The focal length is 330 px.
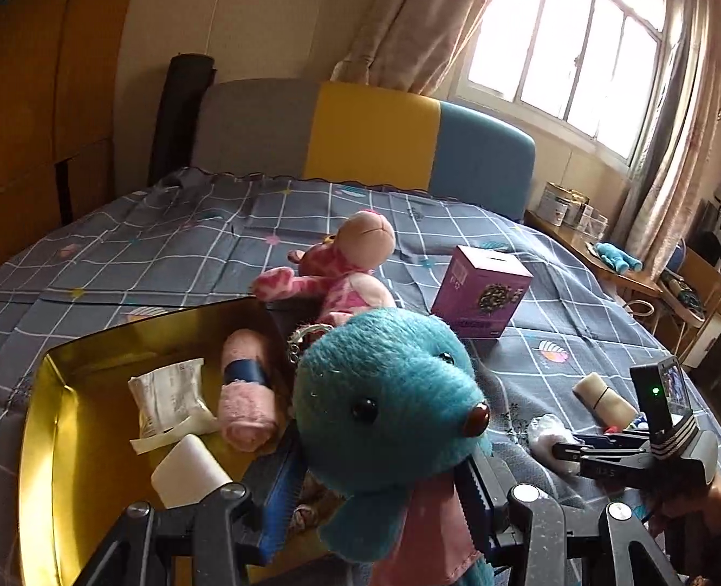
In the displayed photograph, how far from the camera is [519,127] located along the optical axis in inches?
46.49

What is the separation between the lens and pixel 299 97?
88.4 cm

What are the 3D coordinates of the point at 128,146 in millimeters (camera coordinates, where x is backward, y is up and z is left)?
(-1044, 650, 965)

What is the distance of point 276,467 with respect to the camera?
8.4 centimetres

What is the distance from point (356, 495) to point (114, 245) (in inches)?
27.30

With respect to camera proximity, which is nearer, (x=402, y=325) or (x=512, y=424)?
(x=402, y=325)

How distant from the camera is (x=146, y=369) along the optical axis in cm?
30.8

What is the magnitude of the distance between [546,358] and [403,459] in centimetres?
47.0

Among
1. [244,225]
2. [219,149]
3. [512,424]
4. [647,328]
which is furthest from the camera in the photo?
[647,328]

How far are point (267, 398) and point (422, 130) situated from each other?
0.943 metres

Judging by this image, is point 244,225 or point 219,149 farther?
point 219,149

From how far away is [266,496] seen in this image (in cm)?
7.0

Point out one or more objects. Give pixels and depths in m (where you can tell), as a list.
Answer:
- white packet (169, 401): 0.245 m
- cluttered desk (624, 276): 0.927 m
- pink rolled towel (248, 395): 0.254 m
- teal plush toy (391, 395): 0.089 m
- white block (188, 471): 0.193 m
- gold tin box (50, 422)

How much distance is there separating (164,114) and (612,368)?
1420mm

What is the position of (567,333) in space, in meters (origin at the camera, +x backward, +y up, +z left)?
(-0.535, -0.066, -0.387)

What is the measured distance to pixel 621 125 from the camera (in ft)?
3.961

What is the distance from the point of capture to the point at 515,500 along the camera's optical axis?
0.207ft

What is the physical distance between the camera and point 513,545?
5.3 cm
